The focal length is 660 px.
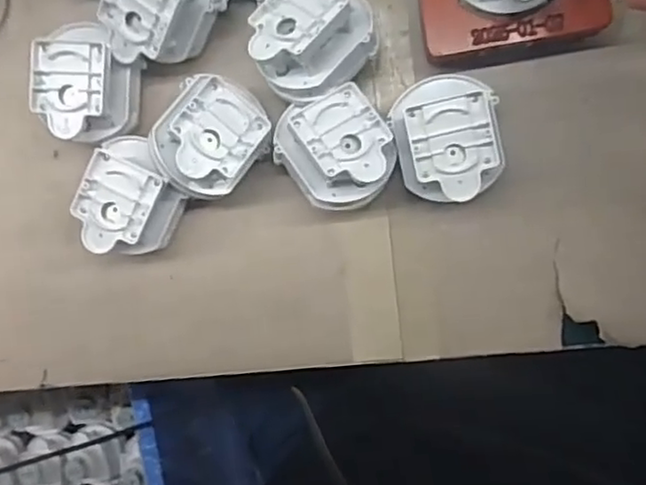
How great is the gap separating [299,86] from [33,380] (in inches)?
10.30

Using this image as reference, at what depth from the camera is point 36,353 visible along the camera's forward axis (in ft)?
1.42

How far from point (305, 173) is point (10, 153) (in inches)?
8.14

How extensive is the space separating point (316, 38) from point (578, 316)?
0.22 metres

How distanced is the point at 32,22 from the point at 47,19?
0.01 metres

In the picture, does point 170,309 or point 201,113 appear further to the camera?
point 170,309

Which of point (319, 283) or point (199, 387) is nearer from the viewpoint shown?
point (319, 283)

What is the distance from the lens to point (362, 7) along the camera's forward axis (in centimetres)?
36.8

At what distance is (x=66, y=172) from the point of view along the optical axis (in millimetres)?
429

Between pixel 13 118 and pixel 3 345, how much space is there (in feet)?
0.49

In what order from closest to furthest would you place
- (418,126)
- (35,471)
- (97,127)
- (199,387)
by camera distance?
(418,126)
(97,127)
(199,387)
(35,471)

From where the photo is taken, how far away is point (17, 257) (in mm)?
435

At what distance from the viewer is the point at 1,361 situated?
437 millimetres

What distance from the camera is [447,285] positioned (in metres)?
0.41

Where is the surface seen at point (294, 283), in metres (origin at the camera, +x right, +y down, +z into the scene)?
(-0.019, 0.027, 0.427)

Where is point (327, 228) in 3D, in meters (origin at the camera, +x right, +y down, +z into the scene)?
(0.003, -0.009, 0.413)

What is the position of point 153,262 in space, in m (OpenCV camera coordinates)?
(-0.111, 0.013, 0.429)

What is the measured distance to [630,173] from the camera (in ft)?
1.30

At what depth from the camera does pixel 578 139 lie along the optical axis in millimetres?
398

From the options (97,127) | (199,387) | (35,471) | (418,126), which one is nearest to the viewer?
(418,126)

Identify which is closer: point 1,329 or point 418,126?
point 418,126

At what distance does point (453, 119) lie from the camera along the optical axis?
0.36 m

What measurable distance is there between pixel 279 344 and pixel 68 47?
0.22 m
